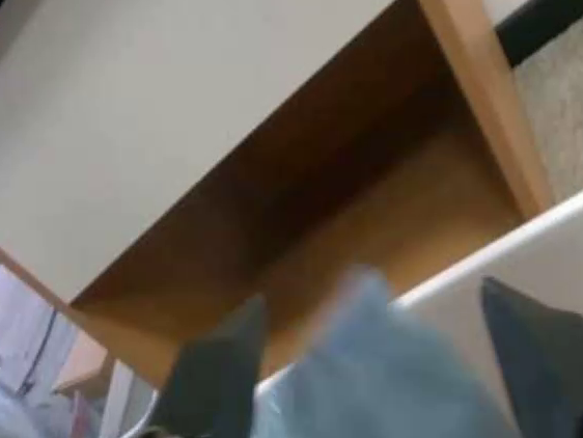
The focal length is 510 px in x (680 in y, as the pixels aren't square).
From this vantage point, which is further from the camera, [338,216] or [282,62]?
[338,216]

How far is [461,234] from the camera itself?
48.6cm

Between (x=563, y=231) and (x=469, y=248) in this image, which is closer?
(x=563, y=231)

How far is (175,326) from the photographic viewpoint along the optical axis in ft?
1.906

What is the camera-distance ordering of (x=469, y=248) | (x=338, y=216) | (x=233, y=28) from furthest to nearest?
(x=338, y=216) → (x=469, y=248) → (x=233, y=28)

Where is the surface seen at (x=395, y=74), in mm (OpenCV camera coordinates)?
(139, -143, 671)

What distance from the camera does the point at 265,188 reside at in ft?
2.602

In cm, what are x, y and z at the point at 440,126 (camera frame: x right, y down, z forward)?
(17.8, -8.3, 59.7)

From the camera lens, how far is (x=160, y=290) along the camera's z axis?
582 millimetres

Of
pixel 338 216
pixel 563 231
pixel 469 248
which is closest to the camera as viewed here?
pixel 563 231

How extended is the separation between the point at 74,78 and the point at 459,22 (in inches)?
10.58

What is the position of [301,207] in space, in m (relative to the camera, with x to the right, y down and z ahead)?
(0.016, -0.012, 0.722)

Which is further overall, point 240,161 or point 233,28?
point 240,161

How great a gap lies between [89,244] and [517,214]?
1.250ft

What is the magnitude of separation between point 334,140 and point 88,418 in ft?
1.969

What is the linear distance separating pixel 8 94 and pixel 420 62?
1.541ft

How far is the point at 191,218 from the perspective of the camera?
67.3 cm

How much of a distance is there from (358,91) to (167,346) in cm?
35.6

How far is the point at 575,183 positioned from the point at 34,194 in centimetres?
51.4

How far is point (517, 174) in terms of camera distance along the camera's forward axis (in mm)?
371

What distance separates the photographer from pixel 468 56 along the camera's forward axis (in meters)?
0.333

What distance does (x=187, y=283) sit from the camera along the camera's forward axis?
62.1cm

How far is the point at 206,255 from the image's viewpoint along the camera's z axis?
67.0 centimetres
